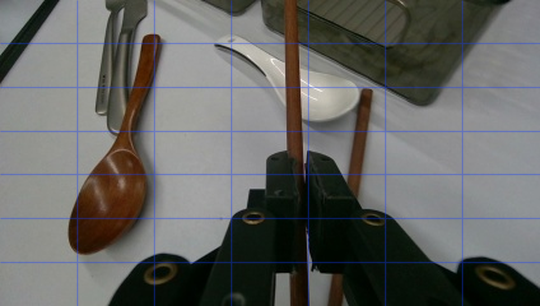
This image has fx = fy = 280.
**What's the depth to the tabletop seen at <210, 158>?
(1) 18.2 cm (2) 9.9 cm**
1

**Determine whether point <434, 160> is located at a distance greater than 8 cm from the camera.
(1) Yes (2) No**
1

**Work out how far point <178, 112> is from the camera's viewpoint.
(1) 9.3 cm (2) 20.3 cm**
2

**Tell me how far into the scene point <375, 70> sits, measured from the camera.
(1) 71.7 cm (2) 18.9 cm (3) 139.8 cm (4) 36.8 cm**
2

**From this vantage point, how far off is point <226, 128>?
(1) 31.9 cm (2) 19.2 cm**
2

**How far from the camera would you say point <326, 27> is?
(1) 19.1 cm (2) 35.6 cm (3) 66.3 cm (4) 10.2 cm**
1

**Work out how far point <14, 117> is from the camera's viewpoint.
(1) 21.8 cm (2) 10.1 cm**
1

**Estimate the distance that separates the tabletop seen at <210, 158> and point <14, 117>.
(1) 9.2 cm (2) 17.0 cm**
2

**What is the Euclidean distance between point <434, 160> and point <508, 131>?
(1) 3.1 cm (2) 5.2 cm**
2

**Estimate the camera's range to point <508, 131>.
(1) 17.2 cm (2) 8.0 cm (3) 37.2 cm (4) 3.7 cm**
1

